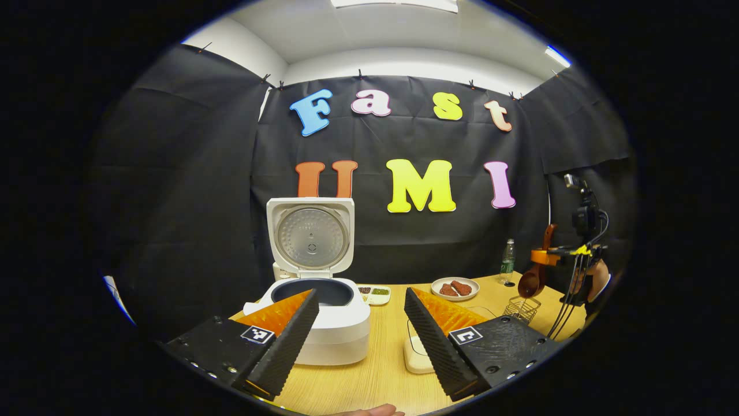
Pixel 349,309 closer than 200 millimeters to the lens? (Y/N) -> N
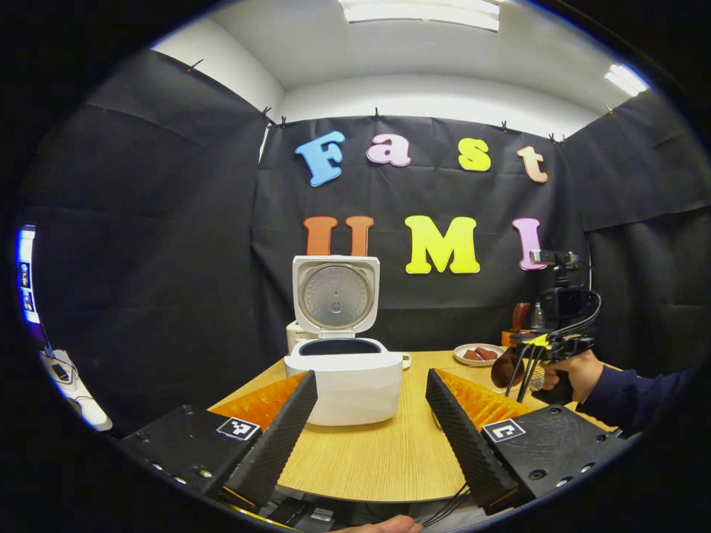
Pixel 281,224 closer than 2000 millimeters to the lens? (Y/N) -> Y
